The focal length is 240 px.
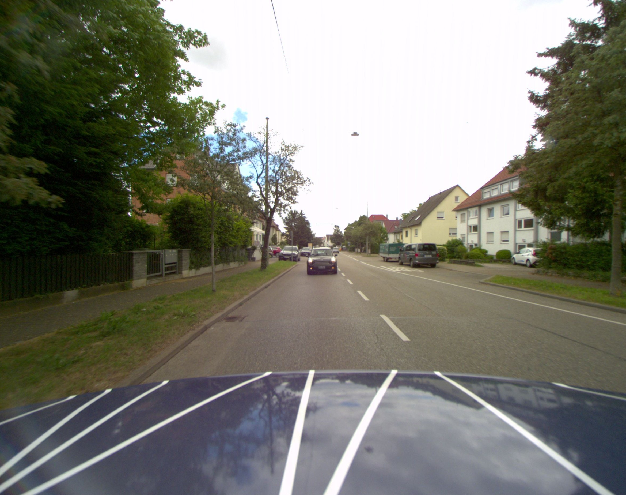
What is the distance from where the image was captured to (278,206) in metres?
12.6

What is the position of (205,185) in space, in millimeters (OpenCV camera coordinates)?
(-2722, -1563, 6195)

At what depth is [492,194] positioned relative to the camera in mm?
27602

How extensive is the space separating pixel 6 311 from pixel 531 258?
25.6 m

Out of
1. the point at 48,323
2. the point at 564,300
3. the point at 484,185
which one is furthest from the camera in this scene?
the point at 484,185

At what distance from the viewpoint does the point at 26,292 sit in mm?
5124

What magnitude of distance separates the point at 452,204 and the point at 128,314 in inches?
1774

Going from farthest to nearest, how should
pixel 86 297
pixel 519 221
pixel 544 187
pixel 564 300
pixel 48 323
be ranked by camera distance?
pixel 519 221 → pixel 544 187 → pixel 564 300 → pixel 86 297 → pixel 48 323

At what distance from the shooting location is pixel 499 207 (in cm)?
2615

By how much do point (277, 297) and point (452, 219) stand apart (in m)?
40.7

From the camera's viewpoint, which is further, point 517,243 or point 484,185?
point 484,185

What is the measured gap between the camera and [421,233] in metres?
41.1

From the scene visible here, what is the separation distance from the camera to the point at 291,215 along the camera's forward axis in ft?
231

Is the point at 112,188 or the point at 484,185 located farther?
the point at 484,185

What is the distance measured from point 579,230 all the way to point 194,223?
53.2 ft

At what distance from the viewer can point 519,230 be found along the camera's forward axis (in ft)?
75.8

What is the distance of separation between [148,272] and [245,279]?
12.6 feet

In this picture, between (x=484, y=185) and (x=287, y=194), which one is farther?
(x=484, y=185)

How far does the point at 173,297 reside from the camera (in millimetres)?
7346

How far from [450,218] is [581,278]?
32.4 meters

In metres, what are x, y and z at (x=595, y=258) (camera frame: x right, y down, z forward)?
(11.93, 0.45, 10.32)

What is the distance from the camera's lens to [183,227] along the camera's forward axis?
36.1 feet

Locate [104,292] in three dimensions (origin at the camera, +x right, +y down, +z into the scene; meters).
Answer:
(-5.98, 1.30, 6.96)
